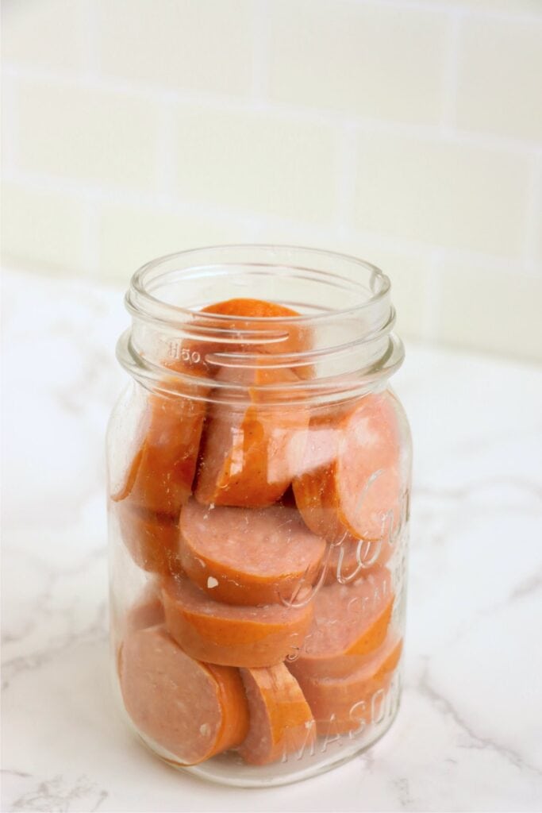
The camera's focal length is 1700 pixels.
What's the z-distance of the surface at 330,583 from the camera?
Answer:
21.8 inches.
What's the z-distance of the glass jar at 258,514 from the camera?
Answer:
21.3 inches.
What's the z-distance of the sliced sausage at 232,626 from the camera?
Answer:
21.0 inches.
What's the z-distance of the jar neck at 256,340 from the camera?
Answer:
21.0 inches.
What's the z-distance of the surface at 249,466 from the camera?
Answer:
21.2 inches.
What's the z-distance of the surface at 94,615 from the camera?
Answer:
26.2 inches.
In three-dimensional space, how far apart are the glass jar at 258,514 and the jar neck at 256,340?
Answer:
2.2 inches.
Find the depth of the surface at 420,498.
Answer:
29.9 inches.
